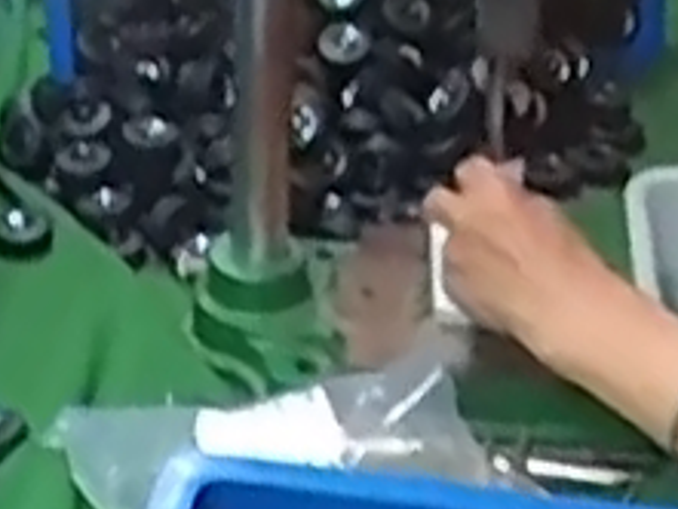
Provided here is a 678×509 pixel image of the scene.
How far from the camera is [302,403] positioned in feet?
2.518

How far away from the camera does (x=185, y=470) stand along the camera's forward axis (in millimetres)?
704

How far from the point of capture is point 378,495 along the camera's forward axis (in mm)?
671

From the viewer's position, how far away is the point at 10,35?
1.325 metres

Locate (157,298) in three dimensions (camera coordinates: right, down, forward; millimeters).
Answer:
(-103, 25, 966)

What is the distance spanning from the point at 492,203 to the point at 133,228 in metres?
0.297

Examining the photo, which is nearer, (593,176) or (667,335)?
(667,335)

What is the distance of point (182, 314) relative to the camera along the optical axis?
95.4 cm

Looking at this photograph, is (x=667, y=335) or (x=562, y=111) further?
(x=562, y=111)

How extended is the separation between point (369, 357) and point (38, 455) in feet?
0.598

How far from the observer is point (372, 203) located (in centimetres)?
108.1

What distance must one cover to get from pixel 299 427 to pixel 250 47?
24.4cm

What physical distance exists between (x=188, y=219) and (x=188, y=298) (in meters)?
0.106

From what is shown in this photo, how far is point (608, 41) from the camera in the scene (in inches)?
52.82

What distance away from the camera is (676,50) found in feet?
4.318

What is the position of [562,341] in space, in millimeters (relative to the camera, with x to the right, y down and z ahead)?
(107, 42, 827)

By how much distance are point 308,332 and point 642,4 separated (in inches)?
21.00

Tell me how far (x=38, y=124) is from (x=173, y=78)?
0.357 feet

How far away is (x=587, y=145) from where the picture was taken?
1.190 metres

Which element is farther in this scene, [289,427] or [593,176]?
[593,176]

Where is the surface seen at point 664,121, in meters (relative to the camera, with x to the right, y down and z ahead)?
(0.253, -0.105, 1.354)
